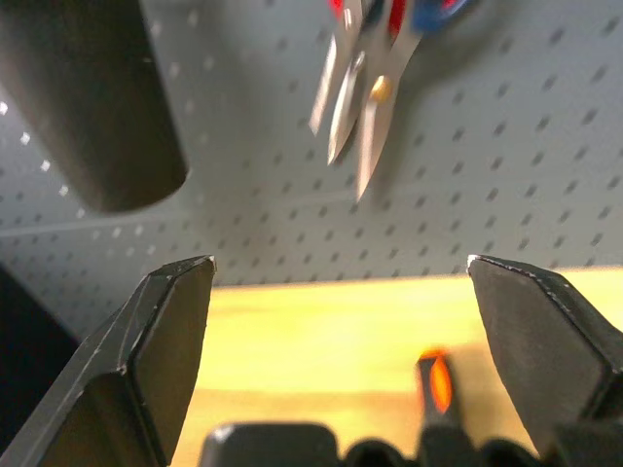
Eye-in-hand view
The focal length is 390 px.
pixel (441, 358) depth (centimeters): 27.0
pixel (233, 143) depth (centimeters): 26.9
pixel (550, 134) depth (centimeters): 24.2
